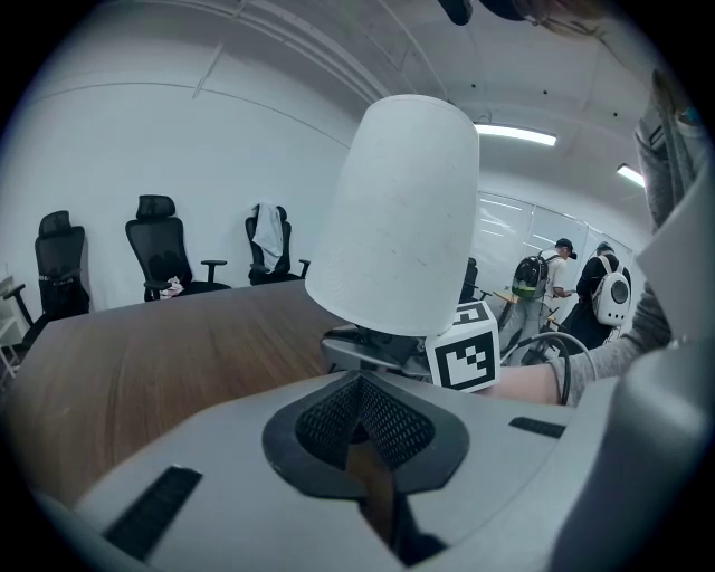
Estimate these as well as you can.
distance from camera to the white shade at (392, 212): 0.10 m
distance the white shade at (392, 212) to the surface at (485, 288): 3.44 m
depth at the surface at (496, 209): 2.36 m
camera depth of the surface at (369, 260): 0.10 m
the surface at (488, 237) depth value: 2.52 m
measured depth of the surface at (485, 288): 2.64 m
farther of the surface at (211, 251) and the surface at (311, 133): The surface at (311, 133)
